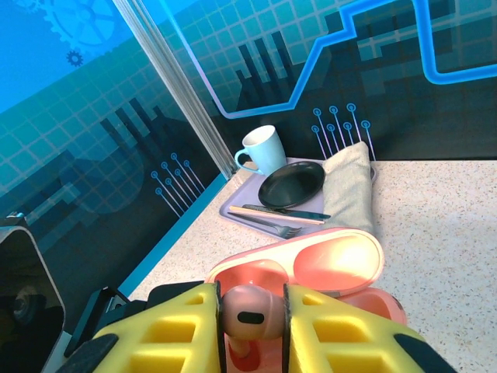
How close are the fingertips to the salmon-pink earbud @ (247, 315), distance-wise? 1.4 centimeters
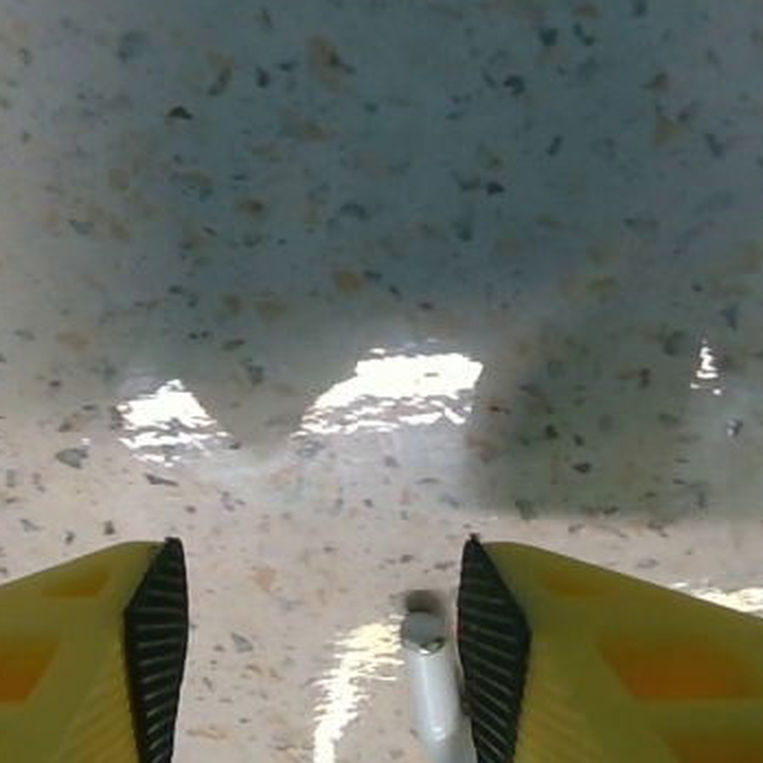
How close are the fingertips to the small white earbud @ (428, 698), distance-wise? 3.7 centimeters
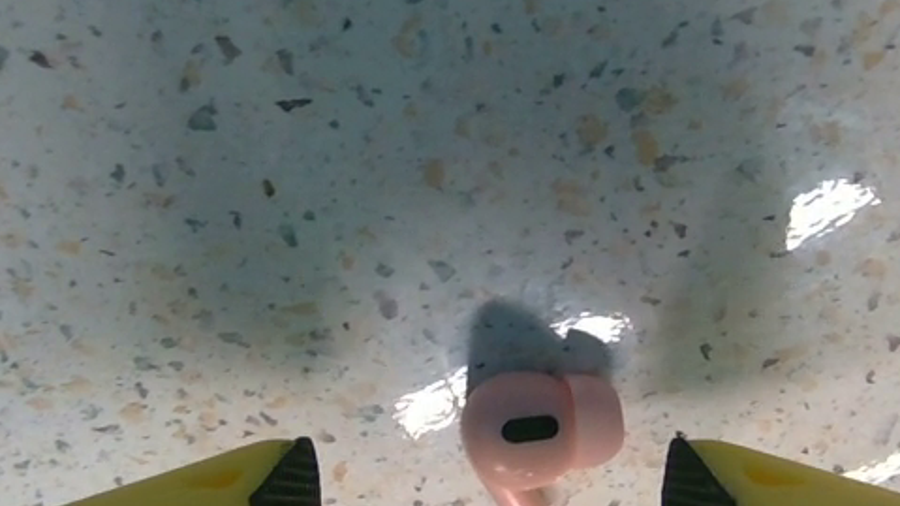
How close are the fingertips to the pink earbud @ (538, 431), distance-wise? 0.8 centimeters
